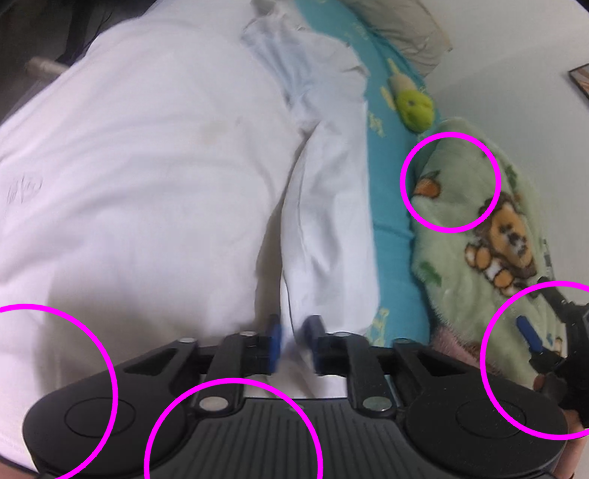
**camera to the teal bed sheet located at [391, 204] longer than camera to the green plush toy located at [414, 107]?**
no

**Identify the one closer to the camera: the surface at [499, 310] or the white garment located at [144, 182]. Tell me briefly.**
Pretty sure it's the white garment located at [144, 182].

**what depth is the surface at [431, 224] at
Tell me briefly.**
Depth: 36.9 centimetres.

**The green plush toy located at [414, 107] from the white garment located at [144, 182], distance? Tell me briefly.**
They're about 64.7 centimetres apart.

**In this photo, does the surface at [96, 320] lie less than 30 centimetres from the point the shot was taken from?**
yes

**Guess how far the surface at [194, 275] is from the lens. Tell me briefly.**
That's 15.9 centimetres.

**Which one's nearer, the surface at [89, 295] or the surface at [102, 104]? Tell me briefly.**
Should be the surface at [89, 295].

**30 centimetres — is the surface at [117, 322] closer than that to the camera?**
yes

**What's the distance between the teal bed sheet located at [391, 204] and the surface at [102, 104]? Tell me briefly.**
Around 35.7 centimetres.

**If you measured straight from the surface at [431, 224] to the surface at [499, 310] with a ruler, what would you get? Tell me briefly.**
roughly 17.9 centimetres

